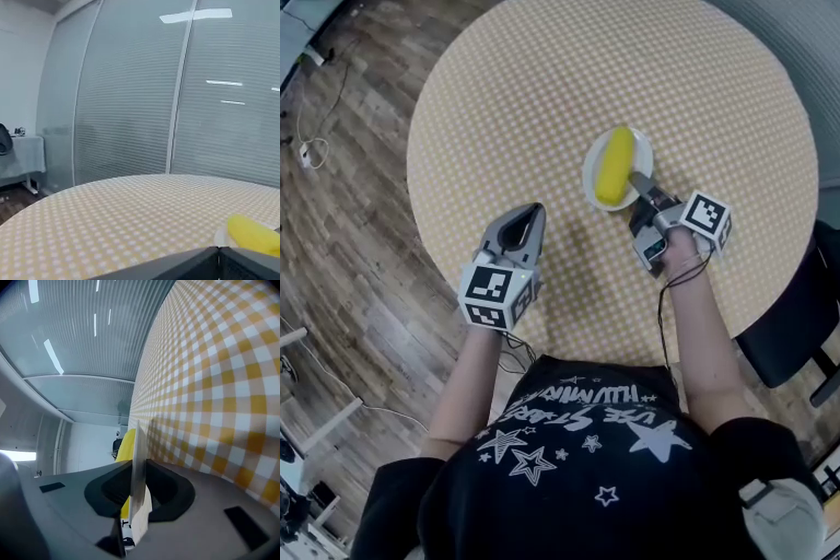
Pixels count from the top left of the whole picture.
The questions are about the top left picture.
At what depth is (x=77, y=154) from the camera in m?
1.639

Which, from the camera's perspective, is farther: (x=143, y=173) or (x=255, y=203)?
(x=143, y=173)

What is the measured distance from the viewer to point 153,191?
19.74 inches

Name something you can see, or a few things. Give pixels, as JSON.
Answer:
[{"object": "corn", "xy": [255, 237]}]

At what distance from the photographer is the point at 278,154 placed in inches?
23.74

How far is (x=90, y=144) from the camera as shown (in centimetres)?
151.0

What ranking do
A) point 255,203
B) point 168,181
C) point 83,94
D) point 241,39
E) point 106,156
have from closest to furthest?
point 255,203
point 168,181
point 241,39
point 106,156
point 83,94

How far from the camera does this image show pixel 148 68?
114.1 centimetres

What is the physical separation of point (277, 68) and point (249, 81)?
0.180 m

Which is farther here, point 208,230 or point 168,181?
point 168,181

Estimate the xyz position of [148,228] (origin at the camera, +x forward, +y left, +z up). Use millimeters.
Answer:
(297, -7, -176)

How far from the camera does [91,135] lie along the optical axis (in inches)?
59.03

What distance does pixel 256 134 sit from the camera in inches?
27.03

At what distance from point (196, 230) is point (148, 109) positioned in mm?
938

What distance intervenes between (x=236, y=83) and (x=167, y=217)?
81.7cm

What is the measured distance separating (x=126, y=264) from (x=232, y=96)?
897 mm

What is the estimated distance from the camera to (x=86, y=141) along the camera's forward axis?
60.96 inches

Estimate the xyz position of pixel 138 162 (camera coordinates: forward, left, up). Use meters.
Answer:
(1.172, 0.015, -0.158)
